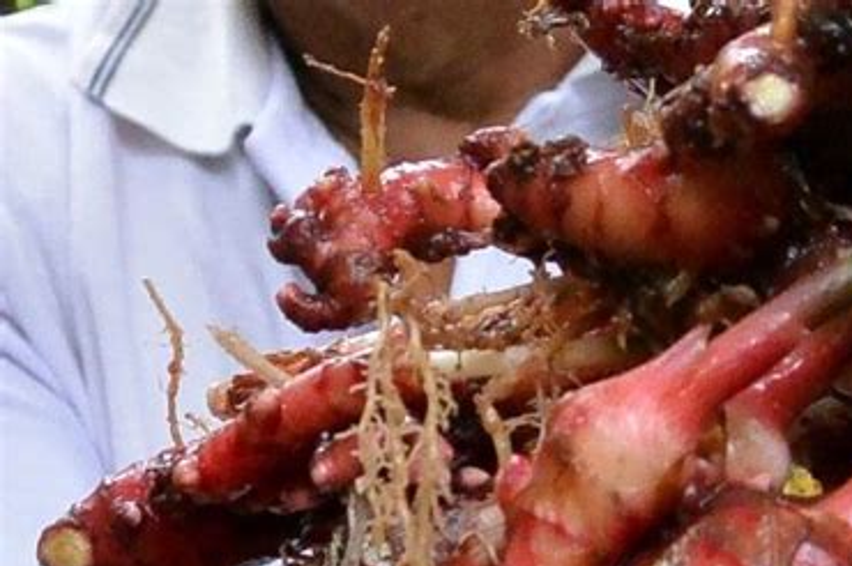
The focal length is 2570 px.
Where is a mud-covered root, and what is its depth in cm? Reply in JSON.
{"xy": [641, 205], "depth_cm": 34.2}
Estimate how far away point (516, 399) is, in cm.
37.4
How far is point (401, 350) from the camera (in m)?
0.372
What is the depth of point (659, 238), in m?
0.343
